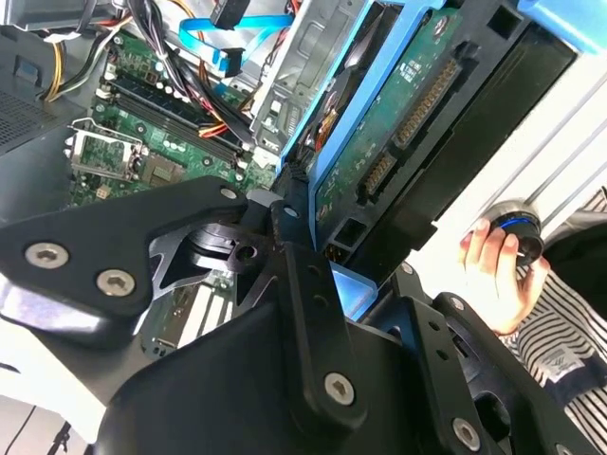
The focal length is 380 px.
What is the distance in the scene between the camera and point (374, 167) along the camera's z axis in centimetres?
10.4

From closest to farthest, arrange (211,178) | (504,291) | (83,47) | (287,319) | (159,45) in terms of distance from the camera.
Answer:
(287,319) < (211,178) < (159,45) < (83,47) < (504,291)

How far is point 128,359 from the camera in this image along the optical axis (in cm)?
6.5

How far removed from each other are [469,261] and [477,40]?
0.40m

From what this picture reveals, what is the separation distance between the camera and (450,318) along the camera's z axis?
0.11 meters

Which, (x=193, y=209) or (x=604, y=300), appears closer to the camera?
(x=193, y=209)

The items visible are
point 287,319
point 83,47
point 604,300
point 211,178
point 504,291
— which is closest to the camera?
point 287,319

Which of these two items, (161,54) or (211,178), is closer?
(211,178)

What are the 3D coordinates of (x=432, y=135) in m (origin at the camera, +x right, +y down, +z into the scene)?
(0.033, -0.023, 0.093)

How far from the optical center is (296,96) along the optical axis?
0.24 m

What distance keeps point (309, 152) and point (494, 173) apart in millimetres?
345

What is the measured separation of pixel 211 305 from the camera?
0.48m

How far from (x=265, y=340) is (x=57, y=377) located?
3.5cm

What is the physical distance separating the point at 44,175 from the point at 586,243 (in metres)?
0.82

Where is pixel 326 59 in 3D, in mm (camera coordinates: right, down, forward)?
(15, -102, 229)

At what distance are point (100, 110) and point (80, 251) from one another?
377mm

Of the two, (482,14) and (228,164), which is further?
(228,164)

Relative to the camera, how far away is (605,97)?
0.38 metres

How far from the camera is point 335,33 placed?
0.22 metres

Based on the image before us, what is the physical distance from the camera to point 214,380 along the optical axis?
61 mm

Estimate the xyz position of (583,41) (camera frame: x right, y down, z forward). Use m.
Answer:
(0.057, -0.038, 0.076)

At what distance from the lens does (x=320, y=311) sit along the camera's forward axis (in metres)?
0.08
